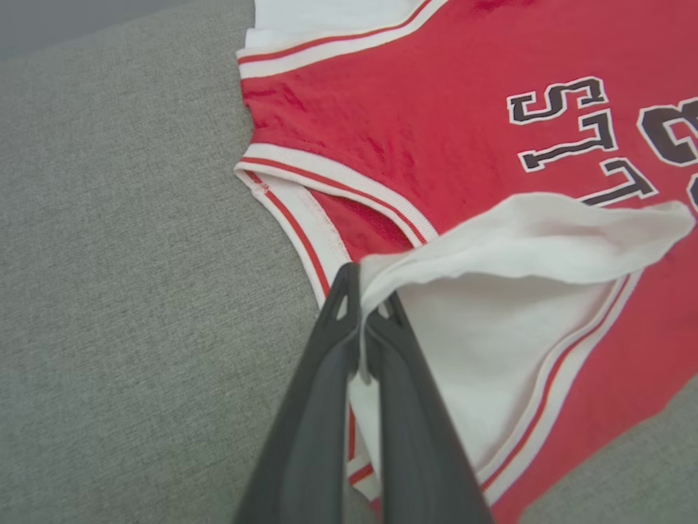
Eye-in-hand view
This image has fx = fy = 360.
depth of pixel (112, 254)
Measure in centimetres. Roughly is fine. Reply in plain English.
Pixel (112, 254) sits 18 centimetres from the camera.
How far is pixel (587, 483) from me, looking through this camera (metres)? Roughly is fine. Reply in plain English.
From the viewpoint of this photo, pixel (587, 483) is 0.15 metres away.
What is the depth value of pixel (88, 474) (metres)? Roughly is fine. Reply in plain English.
From the lens, pixel (88, 474) is about 0.15 metres away.
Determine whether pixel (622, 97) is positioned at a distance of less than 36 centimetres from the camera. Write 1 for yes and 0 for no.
1
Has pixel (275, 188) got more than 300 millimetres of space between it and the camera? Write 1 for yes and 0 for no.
0
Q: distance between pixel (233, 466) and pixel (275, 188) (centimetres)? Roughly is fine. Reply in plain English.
The straight-line distance between pixel (233, 466) and pixel (275, 188) is 13 centimetres.
